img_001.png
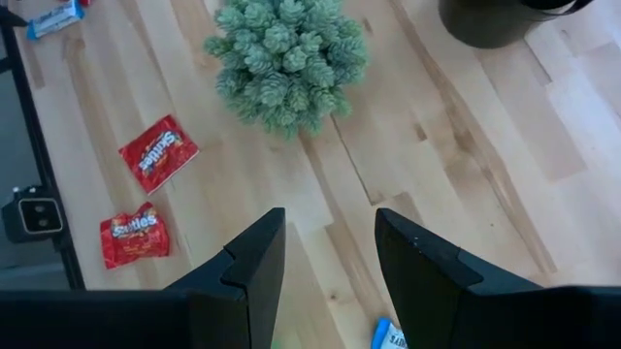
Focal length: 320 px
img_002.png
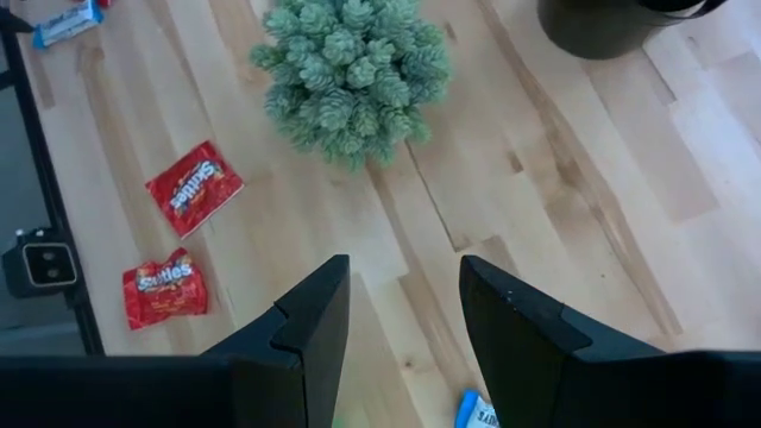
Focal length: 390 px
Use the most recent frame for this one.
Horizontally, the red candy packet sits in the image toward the left.
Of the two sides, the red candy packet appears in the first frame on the left.
